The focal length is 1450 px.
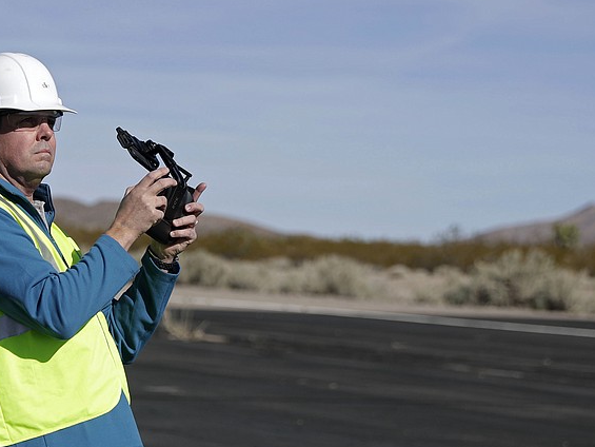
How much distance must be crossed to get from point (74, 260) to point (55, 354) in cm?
57

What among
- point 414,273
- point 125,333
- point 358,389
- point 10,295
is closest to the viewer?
point 10,295

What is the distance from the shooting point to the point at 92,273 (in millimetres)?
4196

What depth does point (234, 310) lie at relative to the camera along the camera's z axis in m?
32.2

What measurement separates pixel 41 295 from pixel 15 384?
0.31 meters

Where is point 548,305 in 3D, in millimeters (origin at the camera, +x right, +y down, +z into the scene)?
(6722, 2190, 39028)

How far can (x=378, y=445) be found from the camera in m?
12.1

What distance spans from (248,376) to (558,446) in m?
5.73

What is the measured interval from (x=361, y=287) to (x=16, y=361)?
131 ft

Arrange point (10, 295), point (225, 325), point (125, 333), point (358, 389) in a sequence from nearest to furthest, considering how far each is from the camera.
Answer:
1. point (10, 295)
2. point (125, 333)
3. point (358, 389)
4. point (225, 325)

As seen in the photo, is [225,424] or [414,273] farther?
[414,273]

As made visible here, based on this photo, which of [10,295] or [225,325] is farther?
[225,325]

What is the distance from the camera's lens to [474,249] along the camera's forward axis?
212 feet

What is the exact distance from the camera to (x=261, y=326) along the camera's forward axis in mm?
26903

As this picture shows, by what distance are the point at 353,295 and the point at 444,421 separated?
29789mm

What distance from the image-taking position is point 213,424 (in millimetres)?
13058

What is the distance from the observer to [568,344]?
2484cm

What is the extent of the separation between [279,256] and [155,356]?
5709 centimetres

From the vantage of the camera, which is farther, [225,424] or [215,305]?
[215,305]

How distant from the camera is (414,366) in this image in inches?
776

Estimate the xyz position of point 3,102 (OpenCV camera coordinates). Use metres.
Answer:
(-0.93, -0.38, 4.56)

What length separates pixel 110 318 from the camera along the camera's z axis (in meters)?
4.97

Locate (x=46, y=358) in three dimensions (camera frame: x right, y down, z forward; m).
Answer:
(-0.74, 0.40, 4.24)
